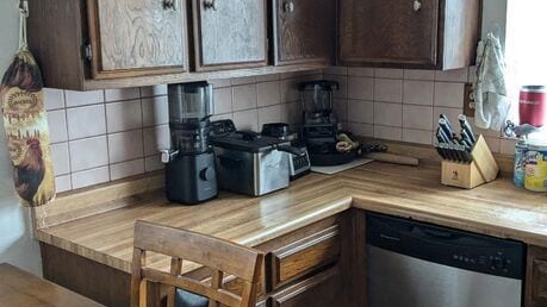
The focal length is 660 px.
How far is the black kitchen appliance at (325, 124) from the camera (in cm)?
291.8
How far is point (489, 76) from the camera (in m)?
2.557
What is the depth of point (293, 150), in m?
2.667
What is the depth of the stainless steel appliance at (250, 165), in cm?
240.8
